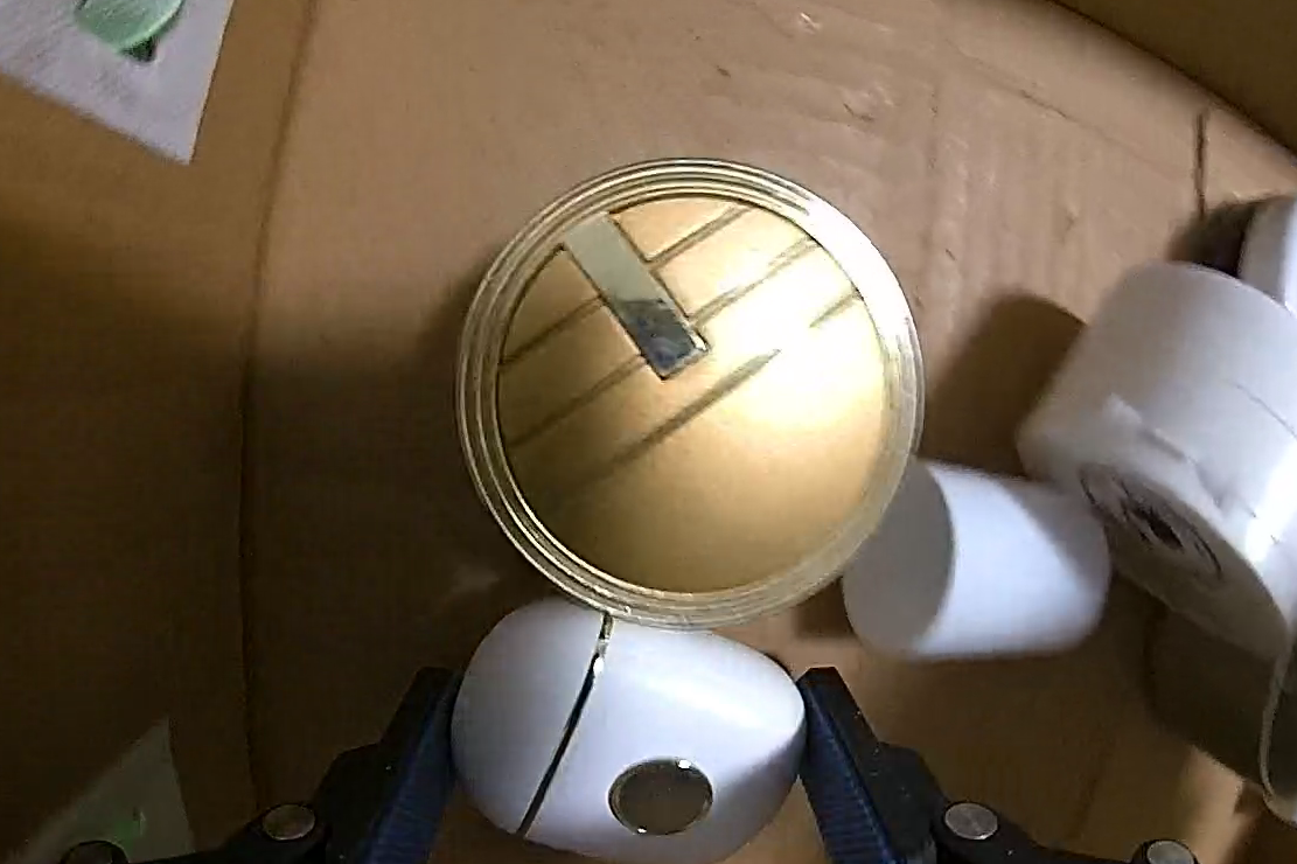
**I want to know how far the white egg-shaped case is from the camera. [inches]**
About 3.8 inches.

**The cardboard box is how far from the camera? [inches]**
About 2.3 inches.

**Kindly provide the distance between the white egg-shaped case at pixel (620, 752) and the cardboard box at pixel (36, 402). [inches]**
About 3.4 inches.

**Let me know whether the gold round tin exceeds 2 inches in width. True or false?**
True.

